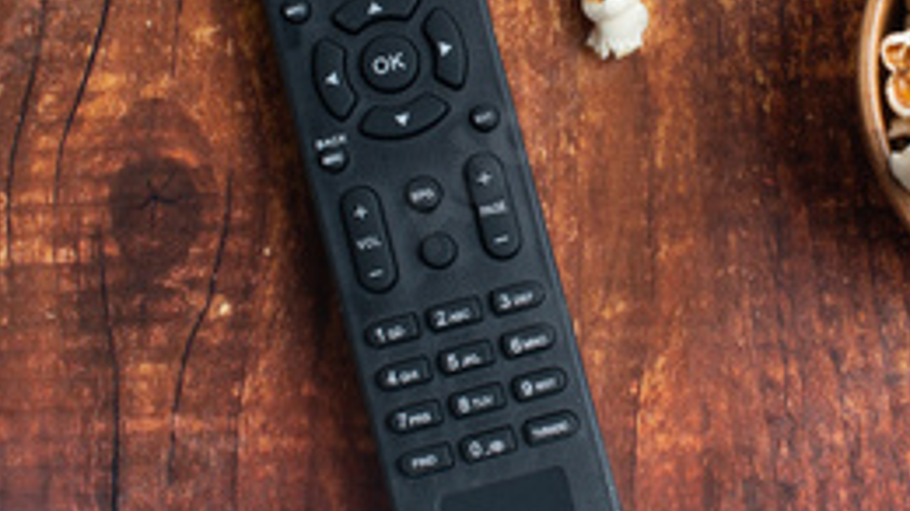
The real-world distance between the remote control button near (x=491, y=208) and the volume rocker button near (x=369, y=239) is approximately 28 mm.
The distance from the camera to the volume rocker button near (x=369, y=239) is 390 mm.
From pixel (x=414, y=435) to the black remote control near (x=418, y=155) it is 61 mm.
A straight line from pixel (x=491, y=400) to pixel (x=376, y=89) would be 73 mm long.
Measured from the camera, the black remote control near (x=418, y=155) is 393 mm away.
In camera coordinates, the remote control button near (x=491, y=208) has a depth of 391 mm.
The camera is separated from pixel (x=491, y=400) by 390 mm.
